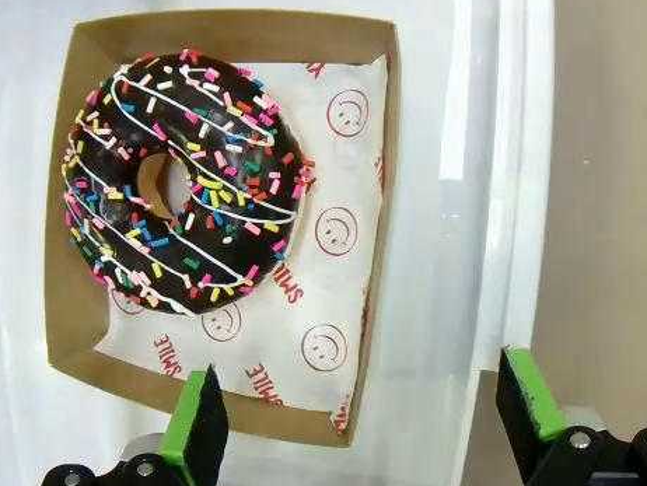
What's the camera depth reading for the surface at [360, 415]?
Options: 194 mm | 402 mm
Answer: 194 mm
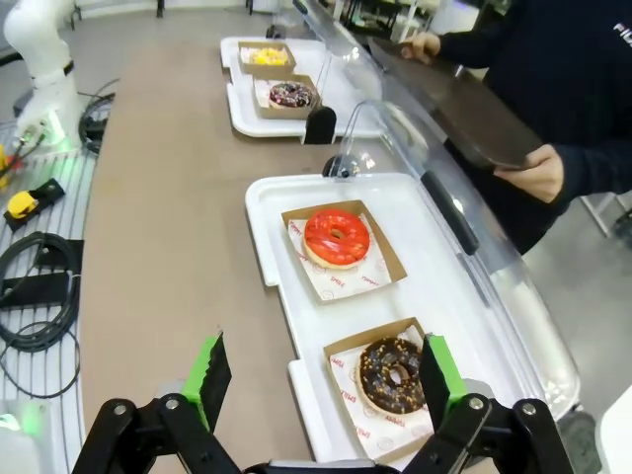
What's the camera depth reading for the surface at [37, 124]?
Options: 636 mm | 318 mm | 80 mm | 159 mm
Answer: 636 mm
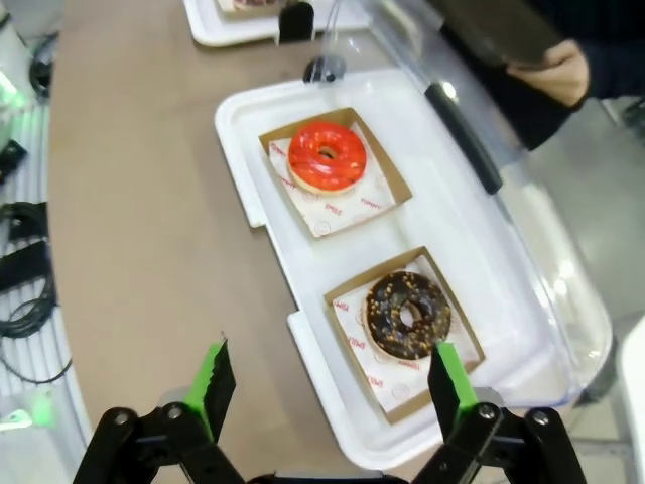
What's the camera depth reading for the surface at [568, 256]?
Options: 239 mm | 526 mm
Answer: 239 mm
